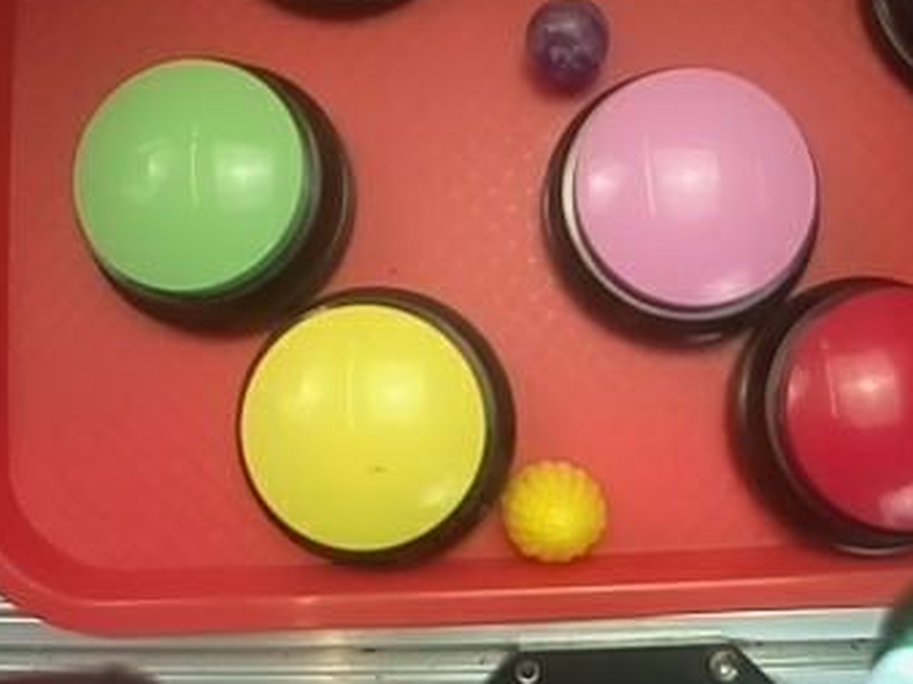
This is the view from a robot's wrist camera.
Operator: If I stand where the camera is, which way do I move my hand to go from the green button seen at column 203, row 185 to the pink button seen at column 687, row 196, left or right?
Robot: Right
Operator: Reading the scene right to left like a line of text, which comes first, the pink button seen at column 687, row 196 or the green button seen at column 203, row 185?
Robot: The pink button
